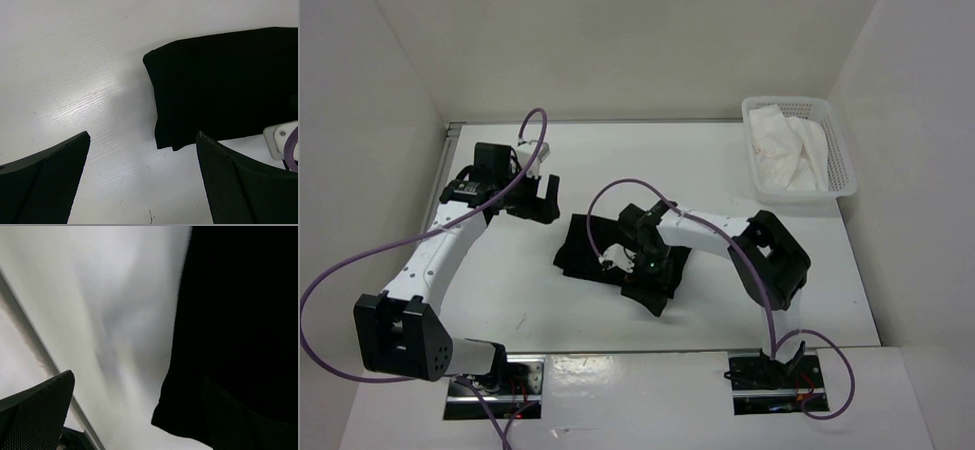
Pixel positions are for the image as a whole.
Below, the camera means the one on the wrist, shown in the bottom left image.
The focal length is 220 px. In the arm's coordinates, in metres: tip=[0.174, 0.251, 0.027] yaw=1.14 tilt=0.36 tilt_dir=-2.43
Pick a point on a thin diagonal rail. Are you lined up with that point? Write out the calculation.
Thin diagonal rail: at (19, 321)
Spot straight below the gripper: (145, 356)
Gap right in the picture ≈ -0.116 m
Gap up in the picture ≈ 0.007 m
Picture right, in the arm's axes = (cos(yaw), sin(yaw)) = (cos(1.14), sin(1.14)) = (0.418, 0.909)
Picture up, in the arm's axes = (-sin(yaw), cos(yaw)) = (-0.909, 0.418)
Move = gap right · picture right + gap up · picture up = -0.116 · (0.418, 0.909) + 0.007 · (-0.909, 0.418) = (-0.055, -0.103) m
Goal = tip + move = (0.174, 0.251) + (-0.055, -0.103) = (0.119, 0.148) m
Distance to move = √((-0.055)² + (-0.103)²) = 0.117 m
Lined up (within 0.02 m)? 0.117 ≥ 0.02, so no
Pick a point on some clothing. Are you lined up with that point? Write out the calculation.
Clothing: at (249, 316)
Spot straight below the gripper: (145, 356)
Gap right in the picture ≈ 0.059 m
Gap up in the picture ≈ 0.050 m
Picture right, in the arm's axes = (cos(yaw), sin(yaw)) = (cos(1.14), sin(1.14)) = (0.418, 0.909)
Picture up, in the arm's axes = (-sin(yaw), cos(yaw)) = (-0.909, 0.418)
Move = gap right · picture right + gap up · picture up = 0.059 · (0.418, 0.909) + 0.050 · (-0.909, 0.418) = (-0.021, 0.075) m
Goal = tip + move = (0.174, 0.251) + (-0.021, 0.075) = (0.153, 0.326) m
Distance to move = √((-0.021)² + 0.075²) = 0.078 m
Lined up (within 0.02 m)? 0.078 ≥ 0.02, so no
